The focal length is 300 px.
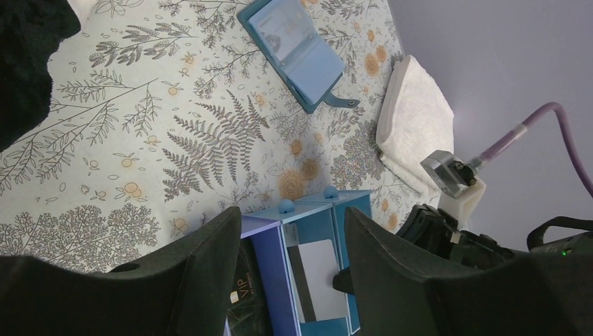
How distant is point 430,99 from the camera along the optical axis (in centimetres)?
56.8

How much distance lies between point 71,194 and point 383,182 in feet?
1.481

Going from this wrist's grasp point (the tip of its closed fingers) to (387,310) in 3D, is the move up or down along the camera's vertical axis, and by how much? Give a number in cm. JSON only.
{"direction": "down", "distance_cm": 1.9}

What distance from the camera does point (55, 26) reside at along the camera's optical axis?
226mm

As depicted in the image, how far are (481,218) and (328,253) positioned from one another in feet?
1.926

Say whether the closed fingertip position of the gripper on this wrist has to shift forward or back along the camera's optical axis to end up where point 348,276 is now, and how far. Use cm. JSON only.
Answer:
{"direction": "forward", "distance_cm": 15.6}

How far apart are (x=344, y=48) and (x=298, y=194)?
0.257 meters

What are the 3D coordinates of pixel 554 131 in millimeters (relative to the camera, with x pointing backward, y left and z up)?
(-549, -473, 74)

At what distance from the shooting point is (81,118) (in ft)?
0.875

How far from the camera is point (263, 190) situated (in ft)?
1.260

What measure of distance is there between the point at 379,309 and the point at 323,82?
1.257ft

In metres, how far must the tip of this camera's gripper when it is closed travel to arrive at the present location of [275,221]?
0.160

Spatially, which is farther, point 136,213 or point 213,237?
point 136,213

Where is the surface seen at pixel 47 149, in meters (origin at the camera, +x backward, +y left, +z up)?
(-0.251, 0.211, 0.018)

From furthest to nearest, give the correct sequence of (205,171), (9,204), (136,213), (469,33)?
(469,33)
(205,171)
(136,213)
(9,204)

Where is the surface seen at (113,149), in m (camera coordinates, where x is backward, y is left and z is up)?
(-0.281, 0.174, 0.020)

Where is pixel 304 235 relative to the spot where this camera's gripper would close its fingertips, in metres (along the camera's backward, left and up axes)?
(-0.247, -0.011, -0.066)

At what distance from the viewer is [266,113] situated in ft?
1.283

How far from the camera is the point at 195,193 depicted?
1.078 ft

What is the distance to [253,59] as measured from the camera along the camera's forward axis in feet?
1.254

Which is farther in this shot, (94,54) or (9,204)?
(94,54)

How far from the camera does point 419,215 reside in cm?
29.2

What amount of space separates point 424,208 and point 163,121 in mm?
280

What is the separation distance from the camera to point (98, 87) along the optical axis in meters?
0.276

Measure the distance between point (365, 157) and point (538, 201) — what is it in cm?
41.3

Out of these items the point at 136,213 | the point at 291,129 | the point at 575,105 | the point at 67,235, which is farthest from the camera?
the point at 575,105

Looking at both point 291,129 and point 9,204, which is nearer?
point 9,204
